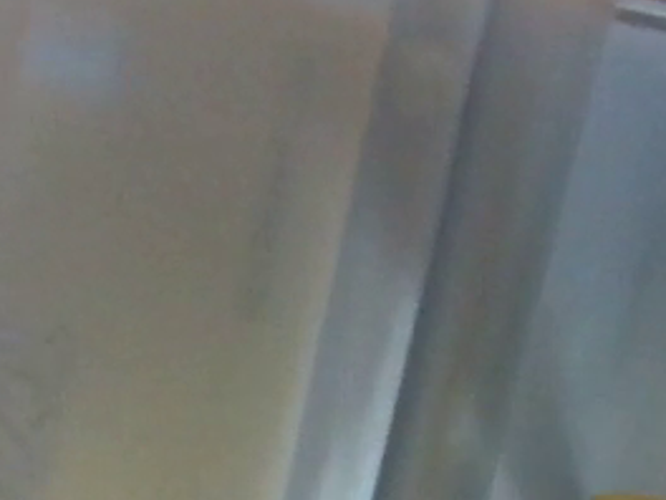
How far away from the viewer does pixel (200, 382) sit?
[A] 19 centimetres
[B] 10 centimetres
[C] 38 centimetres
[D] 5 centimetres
B
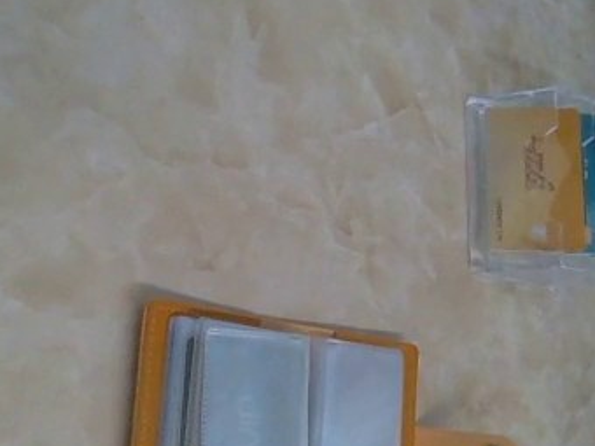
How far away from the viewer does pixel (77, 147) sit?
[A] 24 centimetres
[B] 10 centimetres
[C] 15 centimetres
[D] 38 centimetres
A
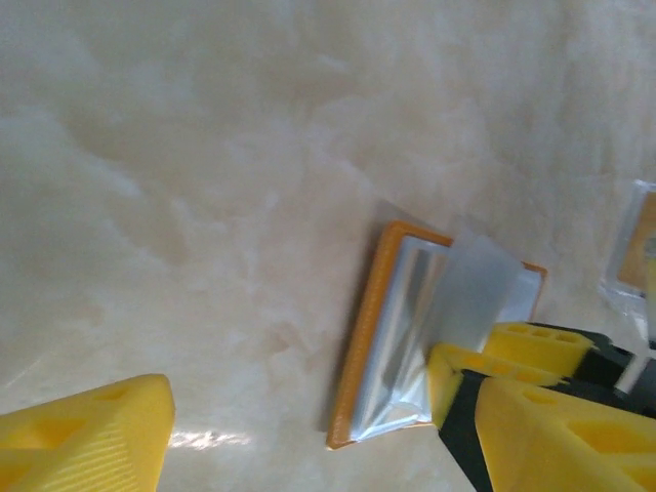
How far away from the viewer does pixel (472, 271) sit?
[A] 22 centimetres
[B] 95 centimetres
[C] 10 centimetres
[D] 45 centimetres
A
